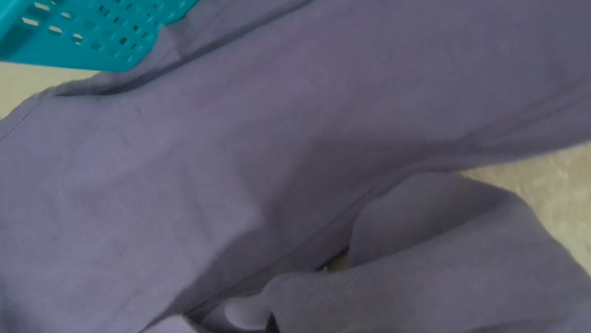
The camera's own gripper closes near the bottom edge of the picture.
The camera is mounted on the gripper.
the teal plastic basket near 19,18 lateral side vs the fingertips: Left.
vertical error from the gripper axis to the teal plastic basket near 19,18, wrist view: Up: 3 in.
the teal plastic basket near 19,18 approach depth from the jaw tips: 3 in.
